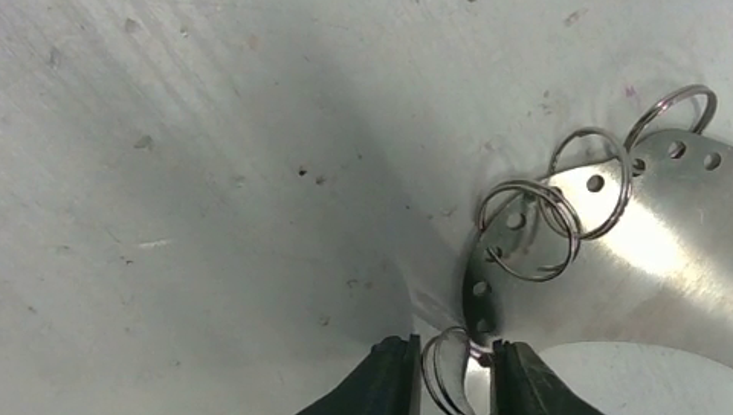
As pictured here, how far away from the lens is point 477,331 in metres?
0.153

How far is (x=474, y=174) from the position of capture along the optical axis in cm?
13.9

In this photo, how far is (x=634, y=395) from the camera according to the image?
16.5 cm

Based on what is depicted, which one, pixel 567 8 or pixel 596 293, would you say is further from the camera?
pixel 596 293

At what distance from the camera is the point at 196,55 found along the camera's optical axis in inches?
4.97

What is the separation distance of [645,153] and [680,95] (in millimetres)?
14

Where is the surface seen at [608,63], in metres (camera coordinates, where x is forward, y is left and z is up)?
(0.132, -0.049, 0.029)

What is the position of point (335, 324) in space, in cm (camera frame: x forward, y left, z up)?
(14.9, 0.7, -2.6)

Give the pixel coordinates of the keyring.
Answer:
(726, 269)

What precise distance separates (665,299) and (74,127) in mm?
133

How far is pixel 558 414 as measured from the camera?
0.295ft

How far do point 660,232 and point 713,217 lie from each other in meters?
0.014

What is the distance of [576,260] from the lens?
0.486 feet

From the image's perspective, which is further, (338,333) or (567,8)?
(338,333)

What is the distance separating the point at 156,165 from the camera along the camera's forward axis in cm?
13.3

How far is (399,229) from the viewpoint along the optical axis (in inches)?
5.59

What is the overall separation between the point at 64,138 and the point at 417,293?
7.5 centimetres
